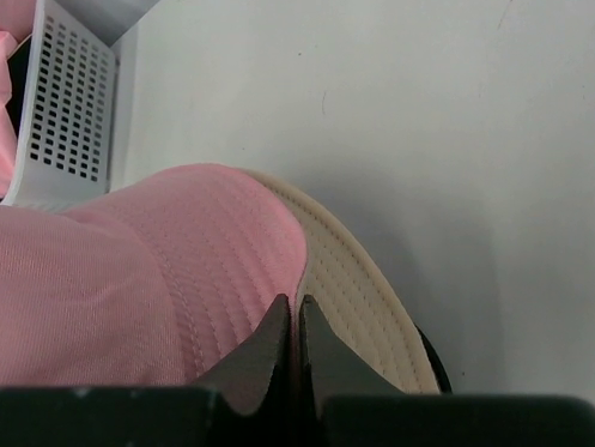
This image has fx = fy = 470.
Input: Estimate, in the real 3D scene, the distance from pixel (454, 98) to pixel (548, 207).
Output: roughly 8.0 cm
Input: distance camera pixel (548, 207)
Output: roughly 20.9 cm
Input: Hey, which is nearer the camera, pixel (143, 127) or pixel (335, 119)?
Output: pixel (335, 119)
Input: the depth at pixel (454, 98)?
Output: roughly 25.3 cm
